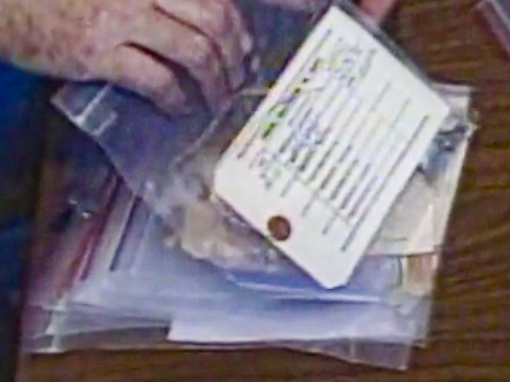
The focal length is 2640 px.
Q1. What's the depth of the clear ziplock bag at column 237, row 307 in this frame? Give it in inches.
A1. 54.4

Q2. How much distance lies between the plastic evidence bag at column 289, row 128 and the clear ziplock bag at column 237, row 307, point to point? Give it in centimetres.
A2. 9.8

